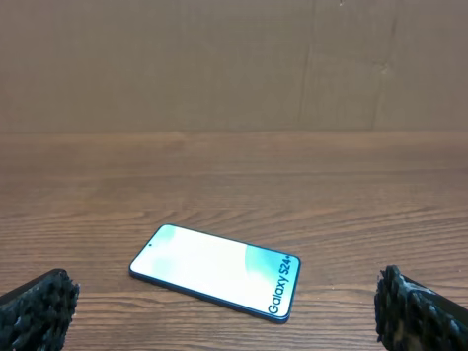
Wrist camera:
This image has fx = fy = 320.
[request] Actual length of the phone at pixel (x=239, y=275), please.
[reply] Best guess, 15.5 centimeters.
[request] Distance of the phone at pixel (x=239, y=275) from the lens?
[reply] 30.3 centimeters, roughly.
